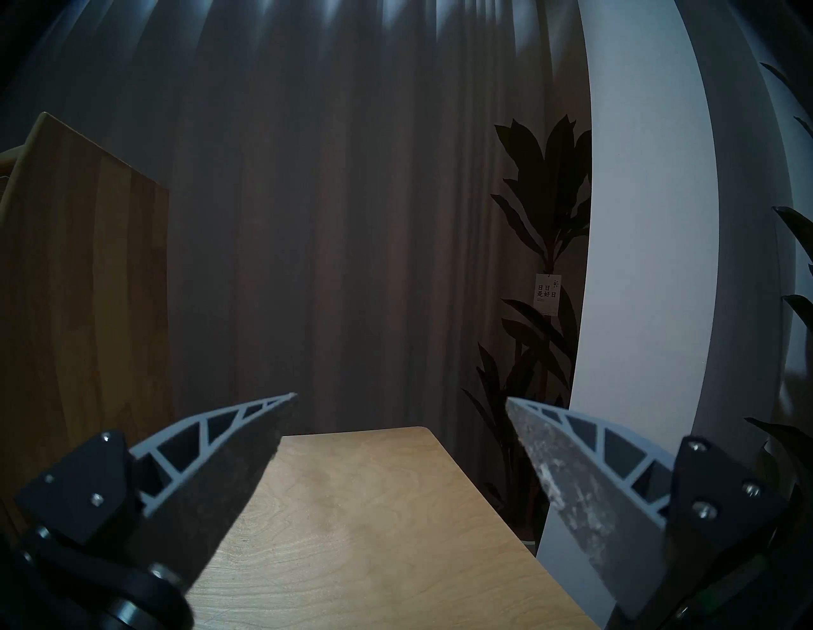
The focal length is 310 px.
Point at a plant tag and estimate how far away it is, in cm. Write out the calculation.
Location: (547, 293)
Edge pixels: (544, 315), (549, 274)
Span in the image = sqrt((549 - 544)**2 + (315 - 274)**2) = 41 px
Actual span ~ 12.5 cm
Depth = focal length * actual span / span in the image = 310 * 12.5 / 41 = 94.5 cm
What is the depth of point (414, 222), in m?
1.067
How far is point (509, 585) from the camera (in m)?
0.245
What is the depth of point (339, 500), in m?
0.357
